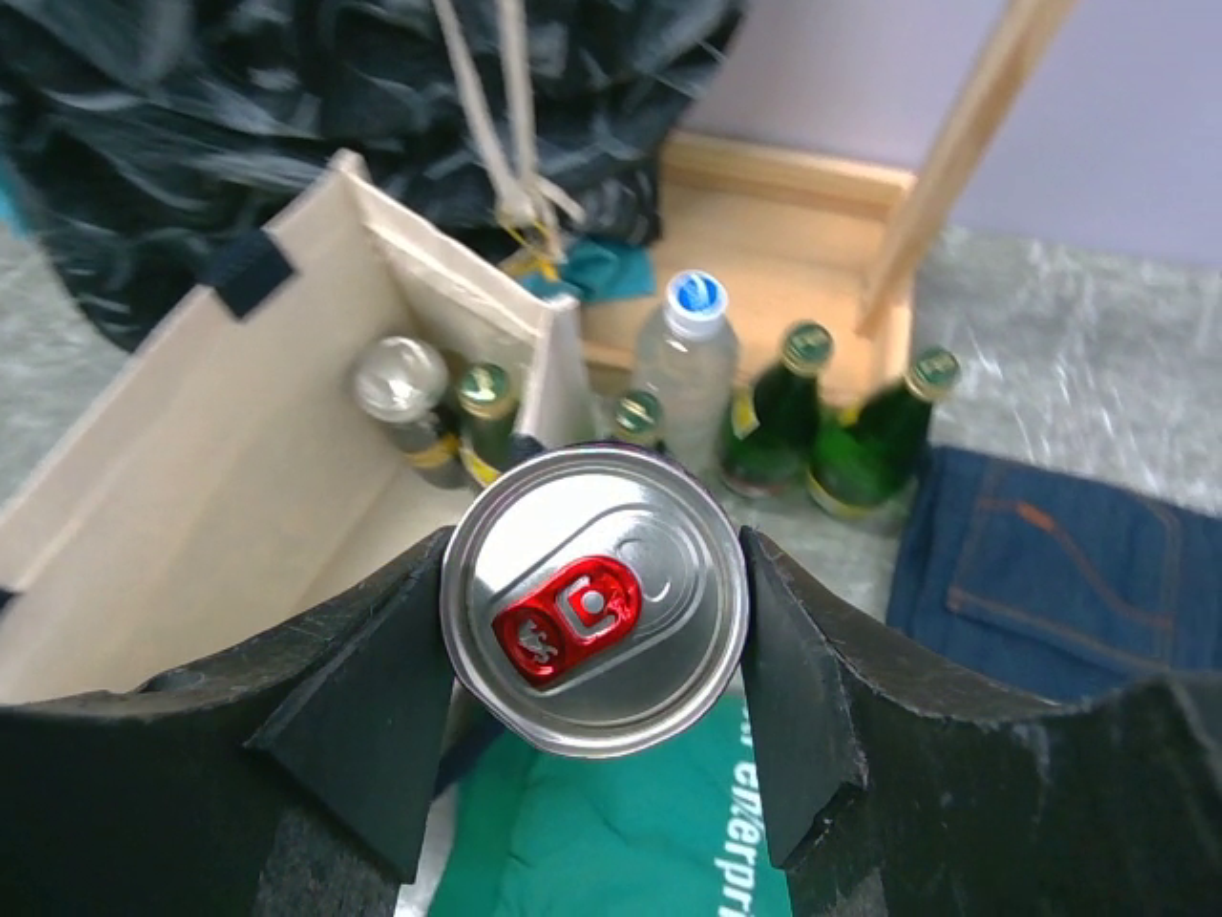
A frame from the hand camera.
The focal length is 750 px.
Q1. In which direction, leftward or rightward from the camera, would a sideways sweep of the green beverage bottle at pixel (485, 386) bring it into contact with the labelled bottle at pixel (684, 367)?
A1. Rightward.

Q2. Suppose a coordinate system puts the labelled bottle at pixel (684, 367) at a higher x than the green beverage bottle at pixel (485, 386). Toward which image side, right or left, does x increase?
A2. Right.

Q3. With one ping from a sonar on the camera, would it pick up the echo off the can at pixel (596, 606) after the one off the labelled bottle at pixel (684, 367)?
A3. No.

